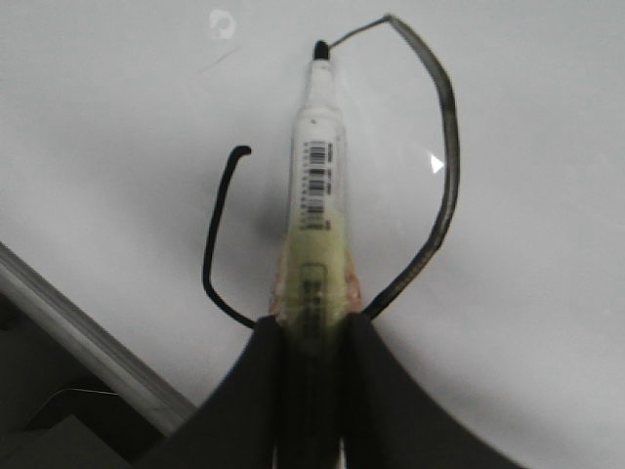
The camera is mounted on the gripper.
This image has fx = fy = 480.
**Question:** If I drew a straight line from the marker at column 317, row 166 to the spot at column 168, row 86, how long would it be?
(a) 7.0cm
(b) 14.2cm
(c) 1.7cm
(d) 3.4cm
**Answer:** a

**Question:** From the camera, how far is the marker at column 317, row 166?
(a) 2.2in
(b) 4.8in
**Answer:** b

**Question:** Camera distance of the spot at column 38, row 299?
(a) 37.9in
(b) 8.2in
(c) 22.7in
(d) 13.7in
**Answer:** b

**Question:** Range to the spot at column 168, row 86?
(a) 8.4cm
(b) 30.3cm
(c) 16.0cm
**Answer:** c

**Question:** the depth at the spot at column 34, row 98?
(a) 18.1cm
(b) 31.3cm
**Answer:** a

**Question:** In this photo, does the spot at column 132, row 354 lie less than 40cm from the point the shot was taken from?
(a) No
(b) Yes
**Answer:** b

